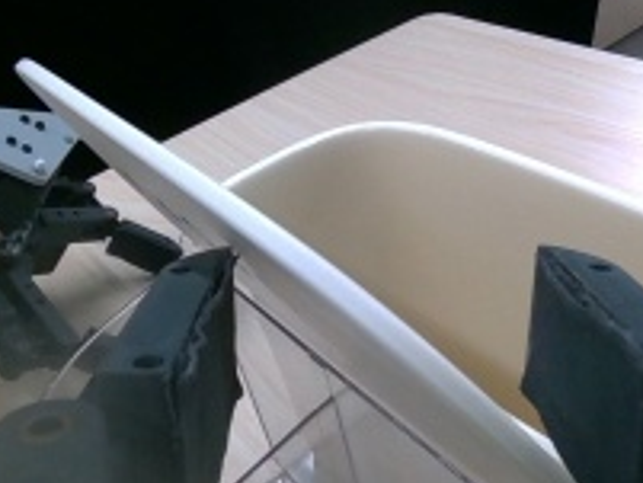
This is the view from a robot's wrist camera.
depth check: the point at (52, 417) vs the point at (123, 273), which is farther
The point at (123, 273).
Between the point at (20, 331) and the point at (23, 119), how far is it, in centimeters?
About 9.9 centimetres.
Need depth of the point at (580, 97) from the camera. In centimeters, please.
About 51.0 centimetres.
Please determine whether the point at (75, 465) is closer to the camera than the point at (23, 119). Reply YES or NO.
YES.
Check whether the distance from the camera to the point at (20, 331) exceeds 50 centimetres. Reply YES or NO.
NO.
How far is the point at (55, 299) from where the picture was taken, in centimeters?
About 43.4 centimetres.
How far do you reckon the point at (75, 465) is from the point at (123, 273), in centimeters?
About 39.4 centimetres.
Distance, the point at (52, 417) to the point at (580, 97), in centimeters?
About 50.8 centimetres.
